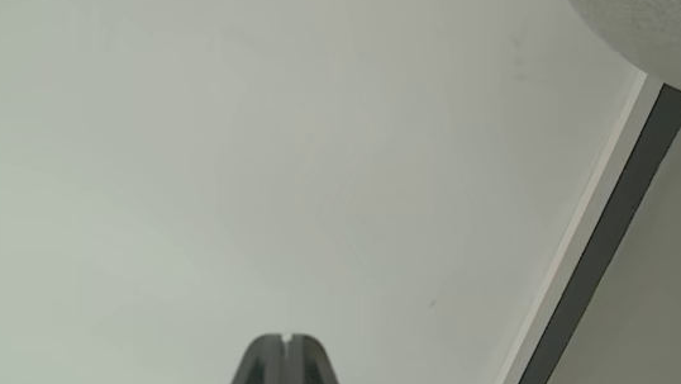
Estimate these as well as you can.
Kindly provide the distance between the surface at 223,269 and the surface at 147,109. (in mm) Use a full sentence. A straight line from the surface at 223,269 to the surface at 147,109 would be 190 millimetres long.
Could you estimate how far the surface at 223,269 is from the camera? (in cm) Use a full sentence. Measured from the camera, the surface at 223,269 is 69.0 centimetres away.
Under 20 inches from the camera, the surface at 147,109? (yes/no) no
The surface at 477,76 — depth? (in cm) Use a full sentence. The surface at 477,76 appears at a camera distance of 66.1 centimetres.
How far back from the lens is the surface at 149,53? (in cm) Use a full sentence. The estimated depth of the surface at 149,53 from the camera is 60.8 centimetres.
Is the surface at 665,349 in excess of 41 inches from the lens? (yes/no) no
